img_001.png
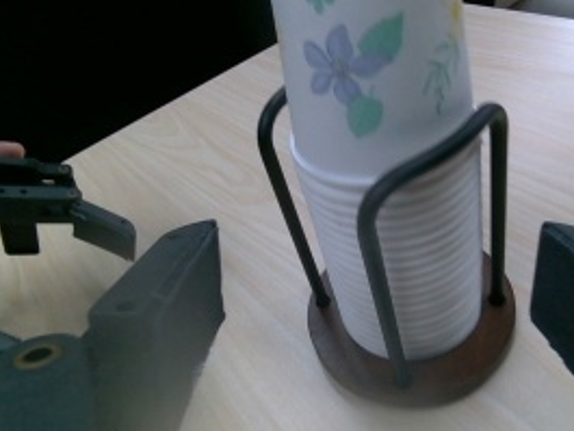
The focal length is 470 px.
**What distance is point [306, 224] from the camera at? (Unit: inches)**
12.8 inches

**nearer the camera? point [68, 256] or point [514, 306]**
Point [514, 306]

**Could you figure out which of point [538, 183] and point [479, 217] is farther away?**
Point [538, 183]

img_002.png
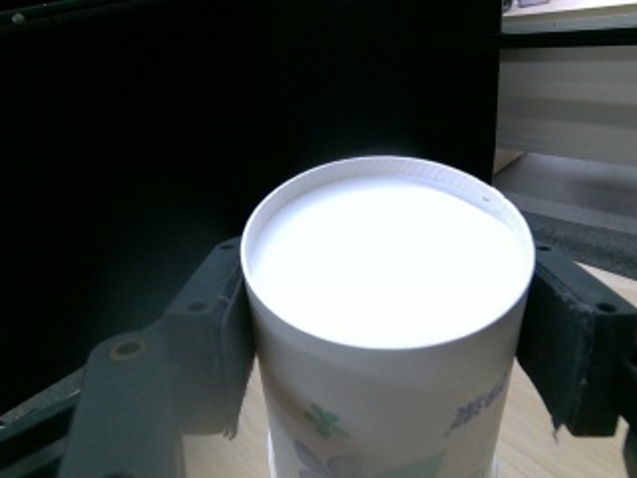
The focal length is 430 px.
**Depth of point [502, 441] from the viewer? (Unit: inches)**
12.2 inches

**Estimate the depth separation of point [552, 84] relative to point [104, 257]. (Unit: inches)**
22.8 inches

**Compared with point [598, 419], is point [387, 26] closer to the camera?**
No

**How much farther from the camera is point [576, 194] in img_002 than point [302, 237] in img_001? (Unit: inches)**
63.0 inches

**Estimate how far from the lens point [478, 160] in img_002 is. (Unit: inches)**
57.9 inches

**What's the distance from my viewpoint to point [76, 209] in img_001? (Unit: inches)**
10.7 inches

